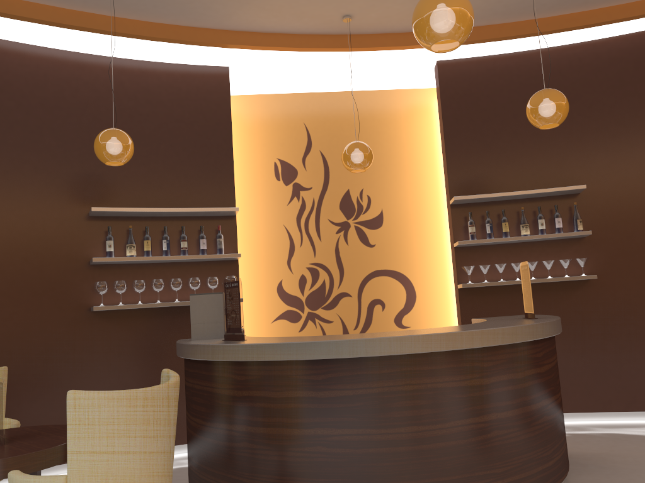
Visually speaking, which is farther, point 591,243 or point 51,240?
point 591,243

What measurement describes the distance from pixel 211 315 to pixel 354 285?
253cm

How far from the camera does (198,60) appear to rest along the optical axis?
5.75 m

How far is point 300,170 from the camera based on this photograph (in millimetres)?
6477

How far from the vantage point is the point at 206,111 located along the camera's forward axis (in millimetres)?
5635

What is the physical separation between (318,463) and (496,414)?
3.42 ft

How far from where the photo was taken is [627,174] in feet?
18.0

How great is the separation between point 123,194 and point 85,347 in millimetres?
1430

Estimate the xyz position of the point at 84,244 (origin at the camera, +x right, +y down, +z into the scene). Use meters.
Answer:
(-2.15, 0.03, 5.04)

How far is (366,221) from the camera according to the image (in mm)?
6459

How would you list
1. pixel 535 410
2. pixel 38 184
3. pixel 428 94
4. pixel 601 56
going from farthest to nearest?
1. pixel 428 94
2. pixel 601 56
3. pixel 38 184
4. pixel 535 410

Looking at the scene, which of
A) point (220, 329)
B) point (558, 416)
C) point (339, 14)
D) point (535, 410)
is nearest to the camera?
point (535, 410)

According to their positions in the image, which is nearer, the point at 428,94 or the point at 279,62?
the point at 279,62

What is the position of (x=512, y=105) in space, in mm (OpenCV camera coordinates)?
(1974, -1411, 5806)

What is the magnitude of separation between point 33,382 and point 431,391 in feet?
11.3

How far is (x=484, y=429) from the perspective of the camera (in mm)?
3130

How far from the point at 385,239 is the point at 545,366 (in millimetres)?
3100

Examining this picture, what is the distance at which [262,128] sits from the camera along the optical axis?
650 cm

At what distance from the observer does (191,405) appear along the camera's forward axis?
149 inches

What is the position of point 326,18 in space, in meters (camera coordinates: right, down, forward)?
(0.04, -2.12, 5.31)

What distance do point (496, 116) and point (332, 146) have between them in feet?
6.05

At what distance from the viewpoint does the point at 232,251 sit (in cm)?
552

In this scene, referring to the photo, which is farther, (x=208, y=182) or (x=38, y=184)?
(x=208, y=182)
